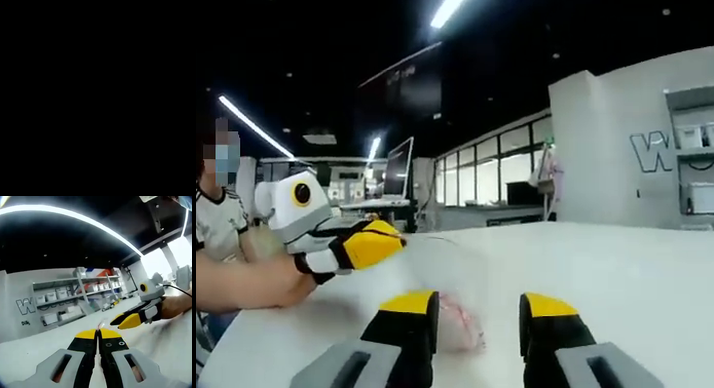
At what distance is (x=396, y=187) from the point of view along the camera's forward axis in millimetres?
845

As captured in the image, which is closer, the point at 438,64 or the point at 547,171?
the point at 438,64

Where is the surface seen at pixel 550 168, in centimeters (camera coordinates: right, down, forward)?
(119.6, -33.1, 251.3)

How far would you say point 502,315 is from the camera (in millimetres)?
224

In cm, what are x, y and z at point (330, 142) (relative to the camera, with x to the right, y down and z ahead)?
(-299.9, -122.6, 445.9)

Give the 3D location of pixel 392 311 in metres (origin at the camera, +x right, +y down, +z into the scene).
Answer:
(-0.029, 0.053, 0.086)

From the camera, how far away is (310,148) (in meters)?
4.42

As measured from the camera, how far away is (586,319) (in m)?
0.18

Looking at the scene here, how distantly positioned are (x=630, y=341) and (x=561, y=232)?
0.72m

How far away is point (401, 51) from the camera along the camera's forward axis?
2113 millimetres

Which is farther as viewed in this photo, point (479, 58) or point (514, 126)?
point (514, 126)

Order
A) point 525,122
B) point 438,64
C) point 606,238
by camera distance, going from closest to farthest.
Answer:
point 606,238
point 438,64
point 525,122

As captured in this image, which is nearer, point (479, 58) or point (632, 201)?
point (632, 201)

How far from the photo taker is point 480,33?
6.125 feet

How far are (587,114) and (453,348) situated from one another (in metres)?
2.79

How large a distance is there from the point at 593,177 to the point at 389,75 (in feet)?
7.71

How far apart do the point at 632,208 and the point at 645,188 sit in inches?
11.42

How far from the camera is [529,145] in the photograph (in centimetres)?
363.2

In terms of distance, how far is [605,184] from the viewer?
204.9 centimetres

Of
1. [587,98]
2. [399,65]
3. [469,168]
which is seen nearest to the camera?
[399,65]

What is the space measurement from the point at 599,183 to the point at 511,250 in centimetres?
218.8

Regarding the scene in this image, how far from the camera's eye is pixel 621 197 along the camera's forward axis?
193.6cm

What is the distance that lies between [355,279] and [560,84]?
123.06 inches
